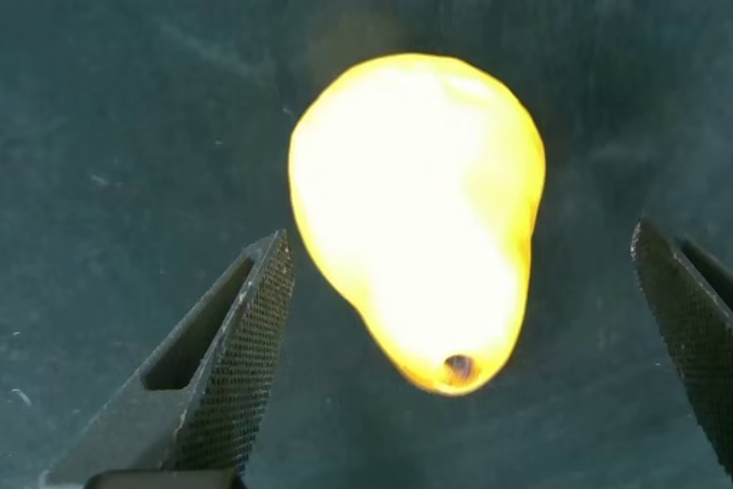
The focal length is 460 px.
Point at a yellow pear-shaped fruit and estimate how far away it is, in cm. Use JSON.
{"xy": [415, 161], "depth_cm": 9.0}
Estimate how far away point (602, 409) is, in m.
0.20
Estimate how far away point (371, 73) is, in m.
0.10
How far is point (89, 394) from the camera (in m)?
0.17
